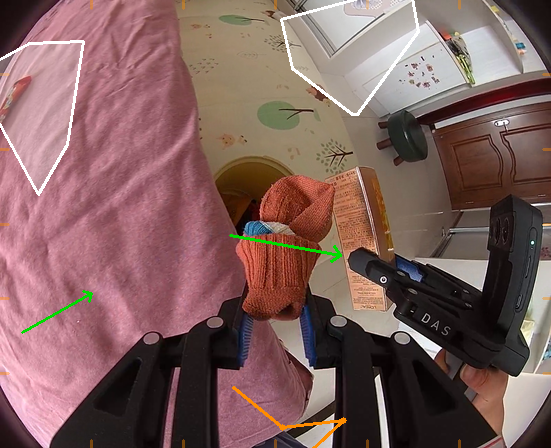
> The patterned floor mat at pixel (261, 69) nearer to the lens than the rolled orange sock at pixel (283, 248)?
nope
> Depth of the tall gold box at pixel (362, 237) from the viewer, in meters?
0.166 meters
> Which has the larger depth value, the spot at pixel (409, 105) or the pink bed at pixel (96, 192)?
the spot at pixel (409, 105)
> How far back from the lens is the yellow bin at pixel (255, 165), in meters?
0.530 meters
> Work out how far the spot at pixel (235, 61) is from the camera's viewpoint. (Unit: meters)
0.755 meters
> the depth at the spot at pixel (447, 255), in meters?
1.152 meters
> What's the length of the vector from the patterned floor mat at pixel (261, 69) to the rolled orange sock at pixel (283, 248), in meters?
1.069 meters
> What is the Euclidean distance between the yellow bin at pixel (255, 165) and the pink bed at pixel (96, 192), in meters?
0.416 meters
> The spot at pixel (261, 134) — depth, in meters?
0.806 meters
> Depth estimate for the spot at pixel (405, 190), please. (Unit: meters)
1.285 meters
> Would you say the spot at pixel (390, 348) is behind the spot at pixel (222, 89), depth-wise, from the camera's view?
nope
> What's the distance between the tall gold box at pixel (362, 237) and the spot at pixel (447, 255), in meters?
1.537 meters
